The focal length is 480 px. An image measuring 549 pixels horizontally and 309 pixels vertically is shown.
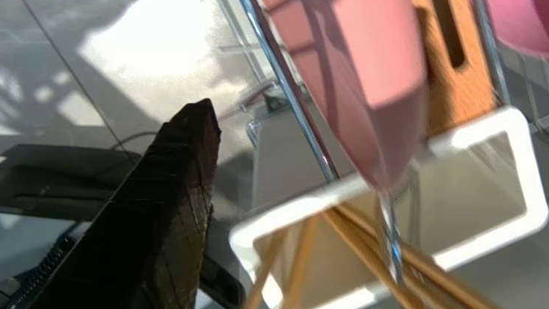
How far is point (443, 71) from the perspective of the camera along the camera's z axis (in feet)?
0.838

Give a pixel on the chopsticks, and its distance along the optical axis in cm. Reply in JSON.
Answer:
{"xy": [428, 290], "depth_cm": 24.2}

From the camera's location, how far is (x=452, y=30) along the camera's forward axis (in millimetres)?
245

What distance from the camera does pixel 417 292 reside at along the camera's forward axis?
9.61 inches

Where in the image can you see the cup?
[533, 173]

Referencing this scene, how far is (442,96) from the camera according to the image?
0.858 feet

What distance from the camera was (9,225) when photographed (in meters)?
0.646

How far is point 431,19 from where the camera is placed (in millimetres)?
244

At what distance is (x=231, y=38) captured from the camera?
2.214 ft

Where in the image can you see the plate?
(339, 9)

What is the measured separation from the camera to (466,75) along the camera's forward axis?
10.01 inches
